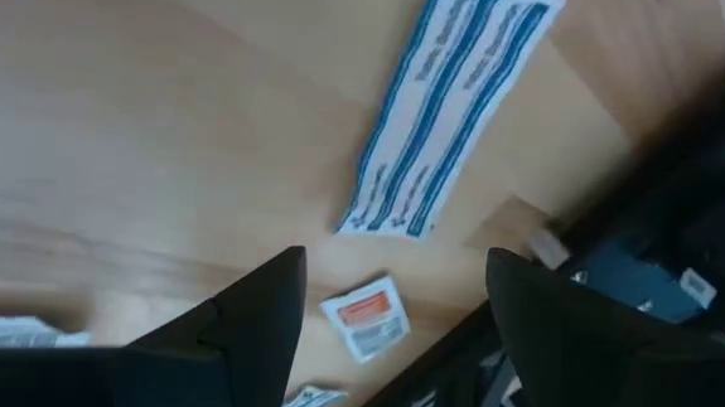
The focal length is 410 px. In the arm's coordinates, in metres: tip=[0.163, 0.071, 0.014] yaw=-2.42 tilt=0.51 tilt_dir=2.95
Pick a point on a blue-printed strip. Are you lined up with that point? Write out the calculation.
Blue-printed strip: at (539, 9)
Where the gripper would land: (367, 203)
Offset right in the picture: about 0.043 m
Offset up in the picture: about 0.052 m
Picture right, in the arm's axes = (cos(yaw), sin(yaw)) = (cos(-2.42), sin(-2.42)) = (-0.751, -0.661)
Picture up, in the arm's axes = (-sin(yaw), cos(yaw)) = (0.661, -0.751)
Move = offset right * picture right + offset up * picture up = 0.043 * (-0.751, -0.661) + 0.052 * (0.661, -0.751) = (0.002, -0.067) m
New position = tip + move = (0.163, 0.071) + (0.002, -0.067) = (0.165, 0.004) m
Length of the move = sqrt(0.002^2 + (-0.067)^2) = 0.067 m
Lined up (within 0.02 m)? 0.067 >= 0.02, so no
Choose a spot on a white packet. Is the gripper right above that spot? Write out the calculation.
White packet: at (365, 313)
Where the gripper would land: (367, 203)
Offset right in the picture: about 0.000 m
Offset up in the picture: about -0.065 m
Picture right, in the arm's axes = (cos(yaw), sin(yaw)) = (cos(-2.42), sin(-2.42)) = (-0.751, -0.661)
Picture up, in the arm's axes = (-sin(yaw), cos(yaw)) = (0.661, -0.751)
Move = offset right * picture right + offset up * picture up = 0.000 * (-0.751, -0.661) + (-0.065) * (0.661, -0.751) = (-0.043, 0.049) m
New position = tip + move = (0.163, 0.071) + (-0.043, 0.049) = (0.120, 0.120) m
Length of the move = sqrt((-0.043)^2 + 0.049^2) = 0.065 m
Lined up (within 0.02 m)? 0.065 >= 0.02, so no
